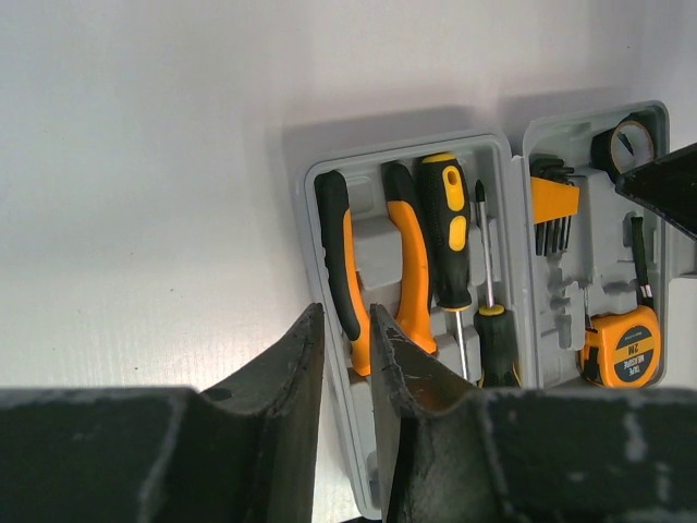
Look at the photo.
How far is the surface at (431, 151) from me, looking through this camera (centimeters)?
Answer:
Maybe 21.4 centimeters.
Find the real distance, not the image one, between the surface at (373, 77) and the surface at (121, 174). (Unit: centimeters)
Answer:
I get 12.9 centimeters.
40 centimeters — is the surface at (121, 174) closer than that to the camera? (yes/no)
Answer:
Yes.
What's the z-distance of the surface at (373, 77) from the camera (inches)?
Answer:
Around 8.5 inches.
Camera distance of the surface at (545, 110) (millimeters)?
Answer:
It's about 261 millimeters away.
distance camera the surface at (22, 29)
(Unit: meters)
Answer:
The surface at (22, 29) sits about 0.162 meters away.
